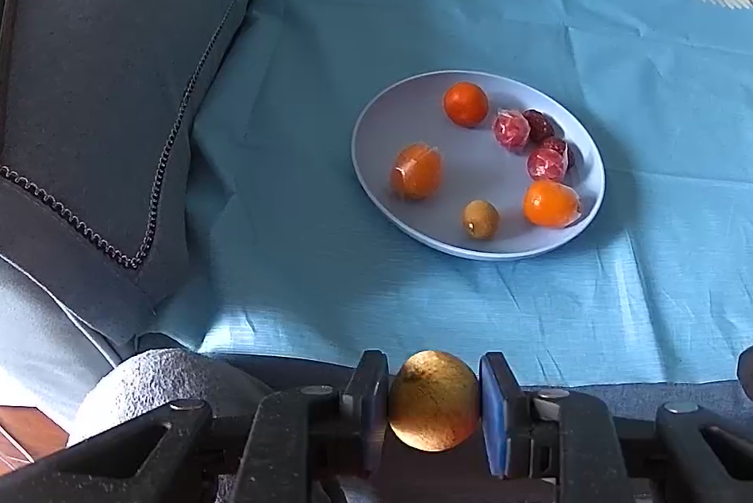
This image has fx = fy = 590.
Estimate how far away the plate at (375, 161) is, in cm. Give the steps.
Physical span ≈ 19.7 cm
Edge pixels: (352, 135), (604, 197)
Span in the image = √((604 - 352)² + (197 - 135)²) = 260 px
Distance = focal length · physical span / span in the image = 590 · 19.7 / 260 = 44.7 cm
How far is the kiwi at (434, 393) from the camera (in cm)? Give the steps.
Physical span ≈ 2.4 cm
Edge pixels: (434, 350), (434, 451)
Span in the image = 451 - 350 = 101 px
Distance = focal length · physical span / span in the image = 590 · 2.4 / 101 = 14.0 cm
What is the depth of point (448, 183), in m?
0.449
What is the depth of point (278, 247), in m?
0.393
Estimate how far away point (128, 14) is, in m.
0.354
